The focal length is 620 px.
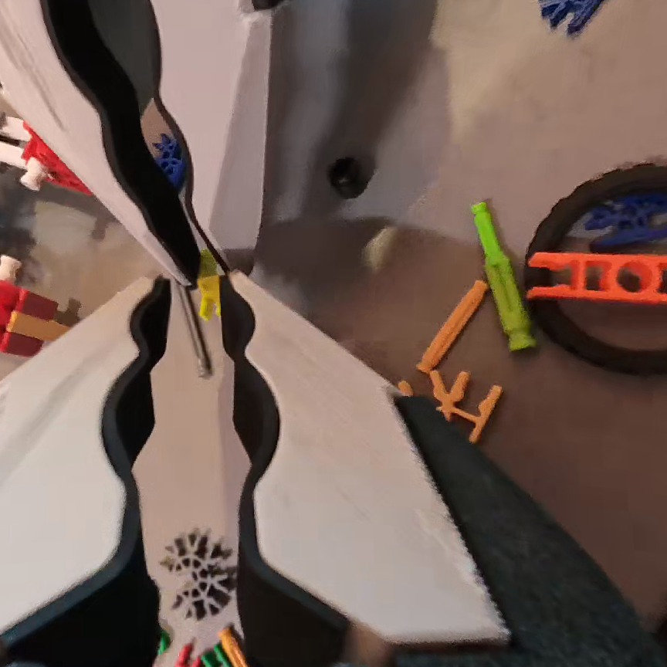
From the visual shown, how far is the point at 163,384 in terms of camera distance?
18.3cm

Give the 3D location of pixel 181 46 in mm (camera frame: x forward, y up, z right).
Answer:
(113, 53, -29)

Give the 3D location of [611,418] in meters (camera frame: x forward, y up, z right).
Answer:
(0.153, -0.019, 0.058)

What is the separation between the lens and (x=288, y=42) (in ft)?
0.62

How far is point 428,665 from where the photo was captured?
0.209ft

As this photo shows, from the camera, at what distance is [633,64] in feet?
0.54

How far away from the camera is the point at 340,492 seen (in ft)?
0.27

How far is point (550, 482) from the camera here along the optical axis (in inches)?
6.05

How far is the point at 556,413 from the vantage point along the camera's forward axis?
15.6cm

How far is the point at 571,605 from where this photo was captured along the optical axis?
0.238ft

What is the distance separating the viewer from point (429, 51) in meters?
0.18

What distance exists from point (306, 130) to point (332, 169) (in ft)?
0.07

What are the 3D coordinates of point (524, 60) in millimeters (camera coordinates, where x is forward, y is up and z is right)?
(171, 68, 45)
